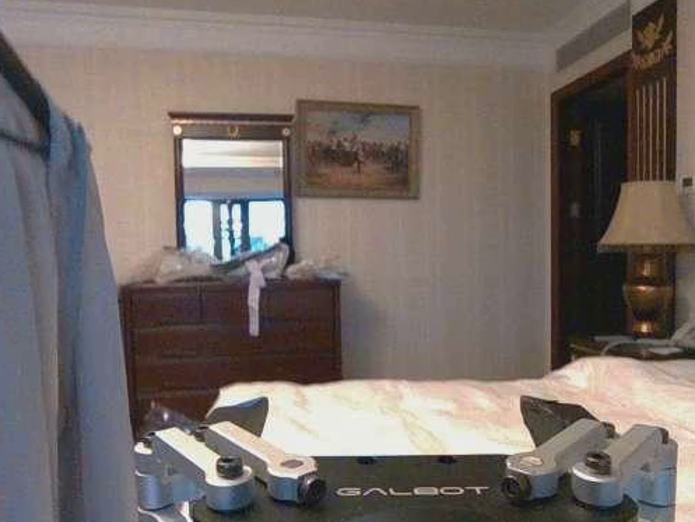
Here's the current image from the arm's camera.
Is it the spot at <432, 30> or the spot at <308, 316> that's farther from the camera?
Answer:
The spot at <432, 30>
Tell me which of the spot at <466, 361> and the spot at <350, 395> sits nearer to the lens.
Answer:
The spot at <350, 395>
Distance from the spot at <72, 101> to the spot at <466, 361>?
Answer:
Approx. 3.00 meters
Say the depth of the spot at <118, 154>.
Answer:
Approx. 3.41 meters
What depth does the camera see the spot at <160, 97> at?
Answer:
Approx. 3.45 meters
Give me the range from the camera to the spot at <72, 101>.
Answer:
Approx. 3.37 meters
distance from the spot at <432, 30> to the spot at <350, 395>?
Answer:
Approx. 2.94 meters
